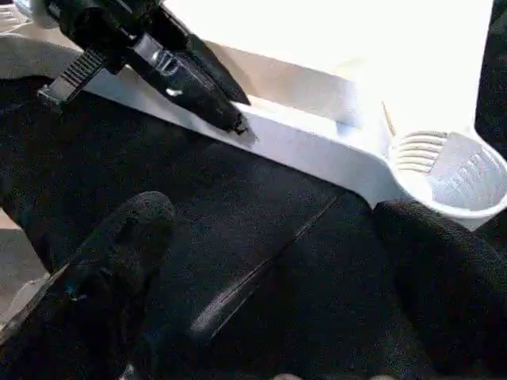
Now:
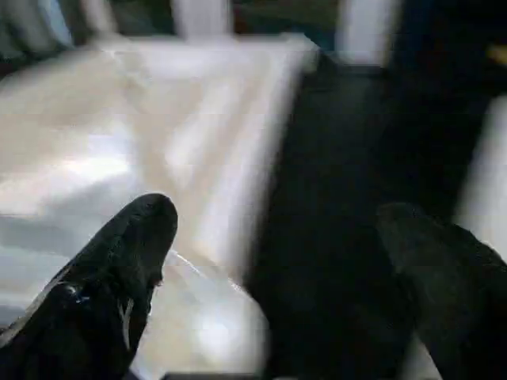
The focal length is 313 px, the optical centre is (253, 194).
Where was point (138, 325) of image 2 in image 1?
on the gripper
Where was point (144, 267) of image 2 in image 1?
on the gripper
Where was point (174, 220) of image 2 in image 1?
on the gripper
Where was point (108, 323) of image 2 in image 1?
on the gripper
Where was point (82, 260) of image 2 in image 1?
on the gripper
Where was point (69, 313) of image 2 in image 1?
on the gripper
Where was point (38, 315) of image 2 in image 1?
on the gripper
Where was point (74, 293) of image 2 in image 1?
on the gripper
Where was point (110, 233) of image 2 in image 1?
on the gripper
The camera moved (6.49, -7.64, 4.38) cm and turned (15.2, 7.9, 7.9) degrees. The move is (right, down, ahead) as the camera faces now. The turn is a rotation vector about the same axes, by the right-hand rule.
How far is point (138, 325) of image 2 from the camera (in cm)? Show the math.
In image 1: it moves with the camera, so can't triangulate
Depth ≈ 7.7 cm
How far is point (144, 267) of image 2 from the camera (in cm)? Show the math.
In image 1: it moves with the camera, so can't triangulate
Depth ≈ 8.2 cm
